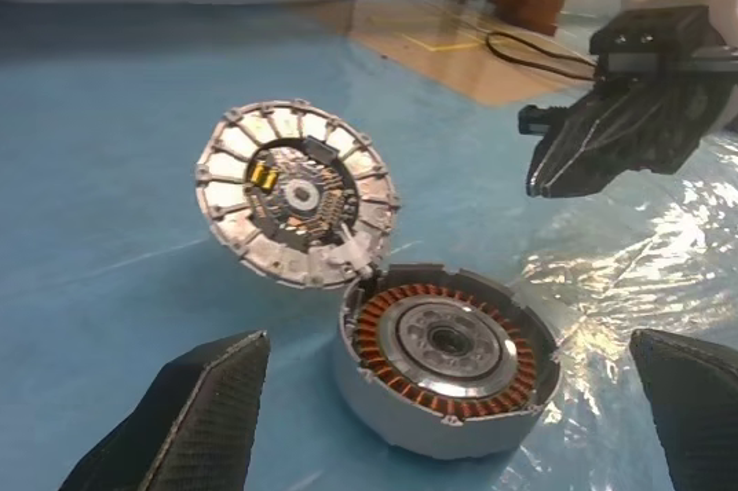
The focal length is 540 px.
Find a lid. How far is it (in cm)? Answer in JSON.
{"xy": [295, 190], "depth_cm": 24.2}
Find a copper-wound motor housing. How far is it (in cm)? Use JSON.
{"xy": [448, 366], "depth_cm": 21.8}
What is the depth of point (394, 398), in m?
0.196
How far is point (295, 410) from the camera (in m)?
0.227
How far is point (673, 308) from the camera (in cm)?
35.5
